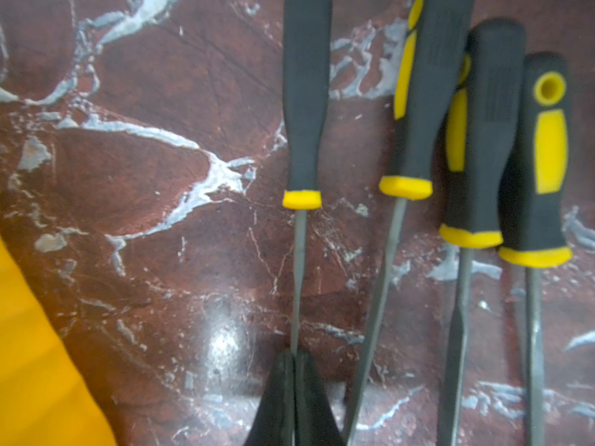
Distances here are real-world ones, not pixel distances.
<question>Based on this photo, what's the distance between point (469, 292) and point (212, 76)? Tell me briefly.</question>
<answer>11.7 cm or so.</answer>
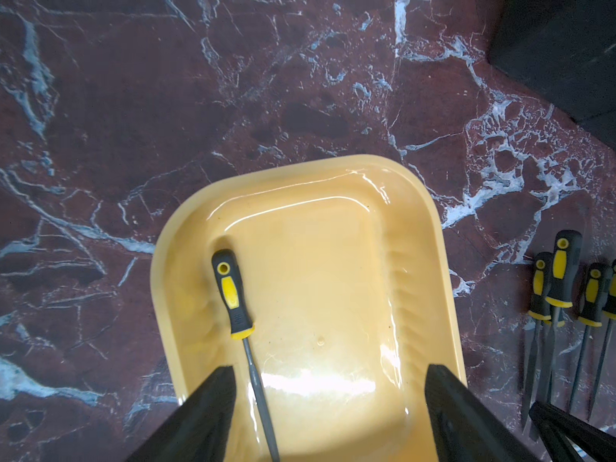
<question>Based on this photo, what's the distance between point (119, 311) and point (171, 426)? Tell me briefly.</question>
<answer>15.9 cm or so.</answer>
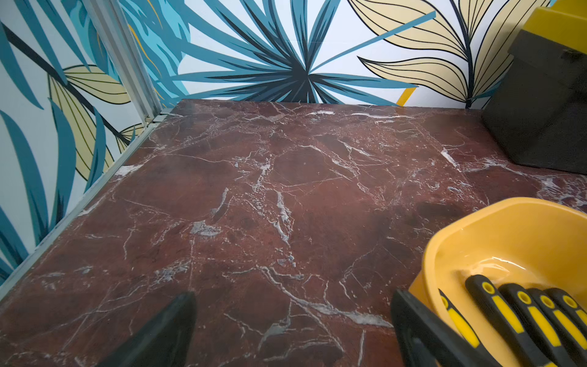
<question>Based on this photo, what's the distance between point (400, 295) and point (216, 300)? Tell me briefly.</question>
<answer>14.2 cm or so.</answer>
